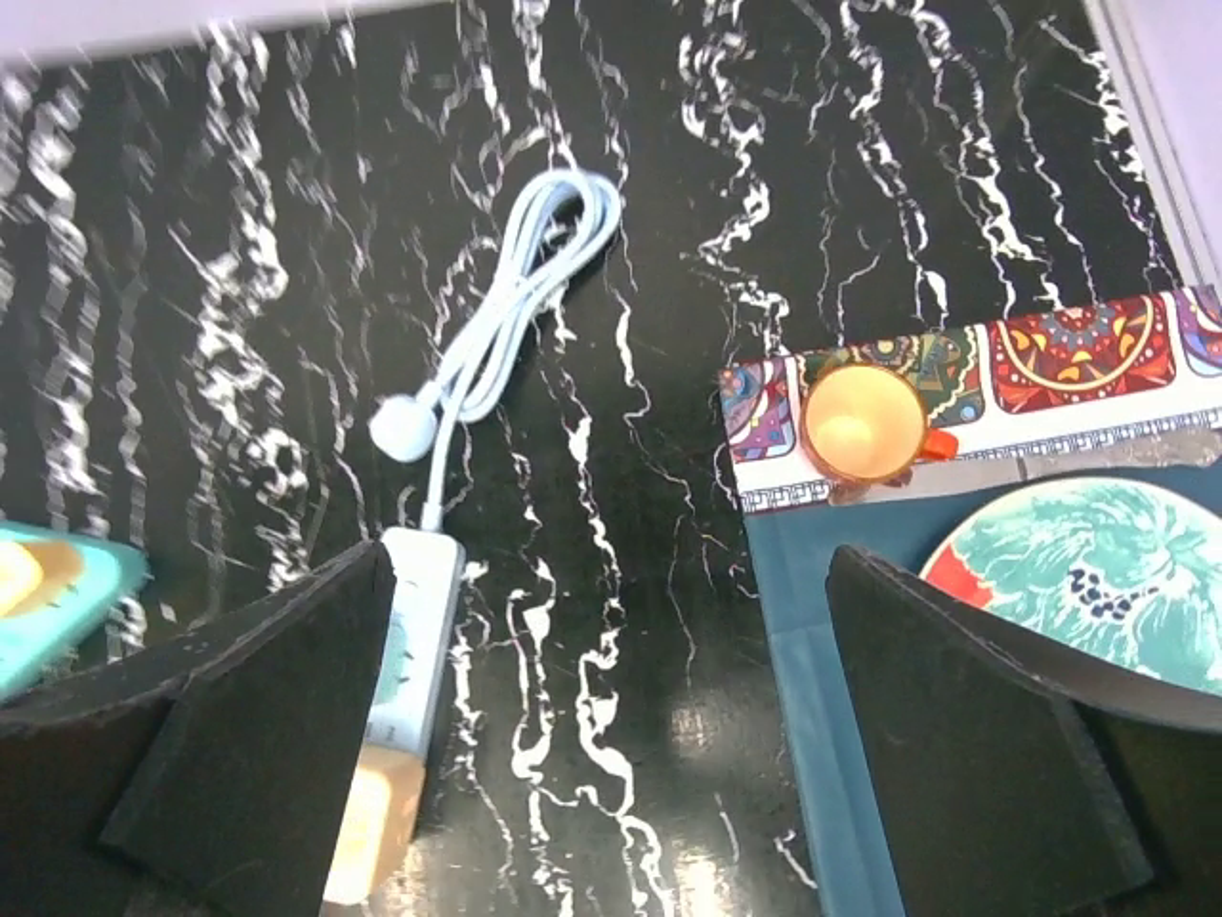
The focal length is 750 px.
If the robot turned its wrist camera as little as possible so that the orange plug seen at (x=361, y=831) ended up dead centre, would it turn left or right? Answer: left
In a pixel editor, which arrow, right or left, would you hold to drag a marker placed on the orange plug seen at (x=361, y=831) over to the orange cup seen at (x=860, y=425)? Answer: right
With col = 1 - int(2 * x / width), which index would the round plug seen at (x=405, y=425) get, column 1 or column 0? Answer: column 1
Which piece, left or right, would the orange cup seen at (x=860, y=425) land in if the picture were sliced top to bottom at a point between the round plug seen at (x=405, y=425) and the orange cup seen at (x=860, y=425)? Answer: right
